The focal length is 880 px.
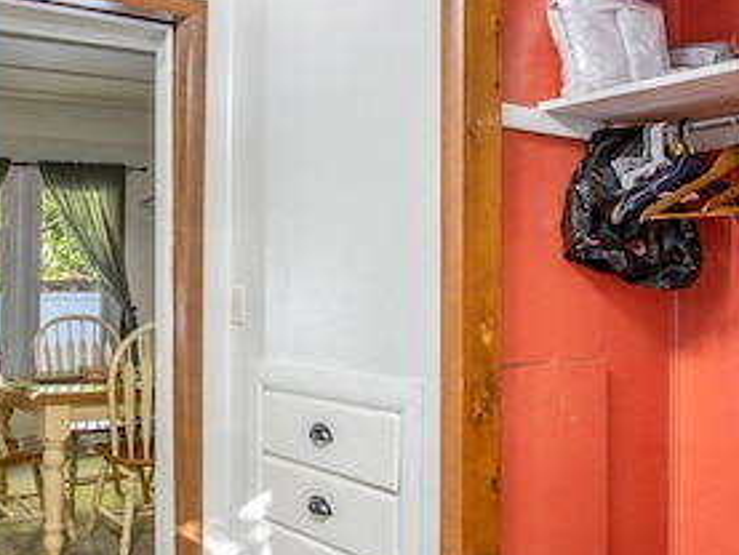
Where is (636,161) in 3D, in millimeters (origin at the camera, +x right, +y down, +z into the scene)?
(616, -273, 2231)

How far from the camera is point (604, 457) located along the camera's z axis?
2.28m

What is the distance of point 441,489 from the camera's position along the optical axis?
2023 millimetres

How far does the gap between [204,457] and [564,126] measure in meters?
1.43

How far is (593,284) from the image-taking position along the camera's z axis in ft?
7.55

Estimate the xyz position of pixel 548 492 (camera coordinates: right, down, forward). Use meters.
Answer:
(0.41, 0.51, 2.16)

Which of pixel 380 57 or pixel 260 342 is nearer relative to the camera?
pixel 380 57

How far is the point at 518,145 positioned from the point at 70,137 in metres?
4.72

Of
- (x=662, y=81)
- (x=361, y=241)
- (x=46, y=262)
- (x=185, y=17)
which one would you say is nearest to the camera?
(x=662, y=81)

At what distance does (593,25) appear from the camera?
7.02 feet

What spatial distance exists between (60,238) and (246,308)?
4200mm

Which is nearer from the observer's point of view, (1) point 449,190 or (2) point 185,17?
(1) point 449,190

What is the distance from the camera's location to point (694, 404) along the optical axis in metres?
2.49

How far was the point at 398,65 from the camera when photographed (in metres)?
2.18

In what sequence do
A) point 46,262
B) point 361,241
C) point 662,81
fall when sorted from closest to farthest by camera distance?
point 662,81, point 361,241, point 46,262

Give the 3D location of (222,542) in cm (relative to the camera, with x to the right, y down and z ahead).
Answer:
(-47, 84, 272)

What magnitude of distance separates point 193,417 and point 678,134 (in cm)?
155

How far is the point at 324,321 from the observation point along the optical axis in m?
2.40

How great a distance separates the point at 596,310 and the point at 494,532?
632 mm

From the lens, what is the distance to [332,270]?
238 centimetres

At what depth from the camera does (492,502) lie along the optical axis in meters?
2.00

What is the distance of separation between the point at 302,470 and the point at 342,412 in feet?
0.85
